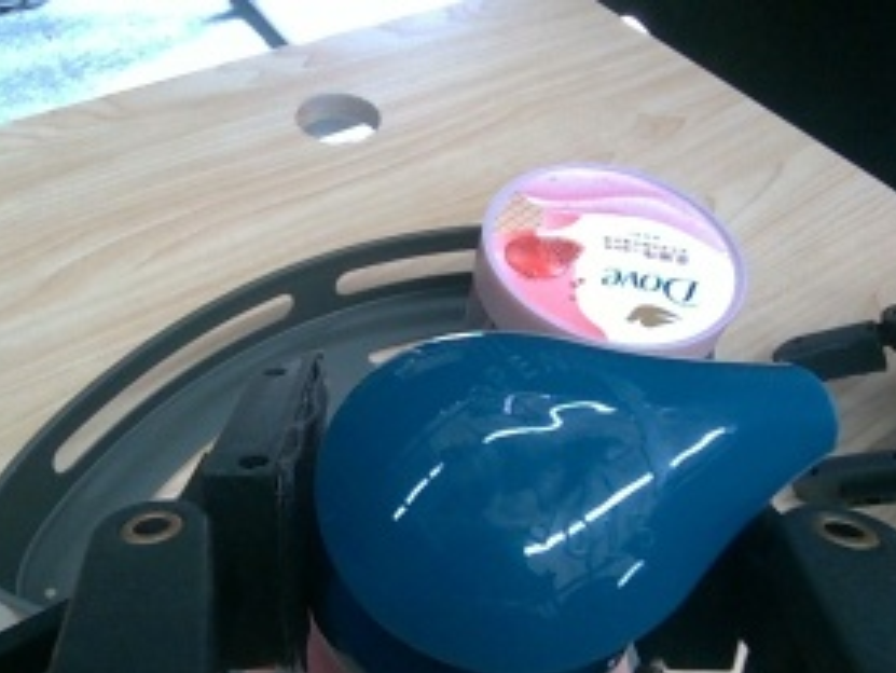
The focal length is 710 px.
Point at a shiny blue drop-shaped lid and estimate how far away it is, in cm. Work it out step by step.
Pixel: (548, 486)
Opposite edges: (320, 481), (734, 532)
Apparent size = sqrt((734 - 320)**2 + (532 - 481)**2) = 417 px
Actual size ~ 4.5 cm
Depth = focal length * actual size / apparent size = 710 * 4.5 / 417 = 7.7 cm
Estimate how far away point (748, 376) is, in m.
0.080
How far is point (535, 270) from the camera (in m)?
0.246
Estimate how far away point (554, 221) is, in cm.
26.1
